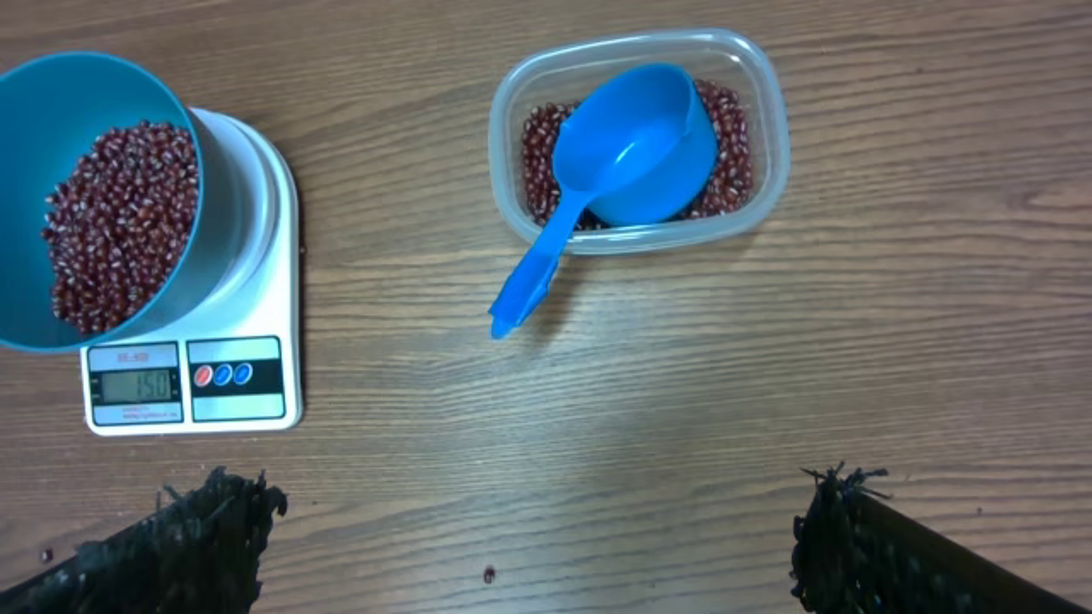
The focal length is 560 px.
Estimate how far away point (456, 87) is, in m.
0.39
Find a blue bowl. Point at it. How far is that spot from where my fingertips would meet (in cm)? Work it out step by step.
Where the fingertips would meet: at (539, 507), depth ≈ 9.5 cm
Blue bowl: at (74, 94), depth ≈ 33.0 cm
Ahead = object depth − fingertip depth = 33.0 − 9.5 = 23.5 cm
Right of the fingertips ≈ -28.1 cm
Down from the fingertips ≈ -16.1 cm
Straight-line distance = √(ahead² + right² + down²) = √(23.5² + (-28.1)² + (-16.1)²) = 40.0 cm
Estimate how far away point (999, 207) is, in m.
0.34
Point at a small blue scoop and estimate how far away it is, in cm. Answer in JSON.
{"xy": [635, 150], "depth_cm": 34.8}
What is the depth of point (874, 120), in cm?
35.7
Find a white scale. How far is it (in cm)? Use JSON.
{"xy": [202, 376], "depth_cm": 37.0}
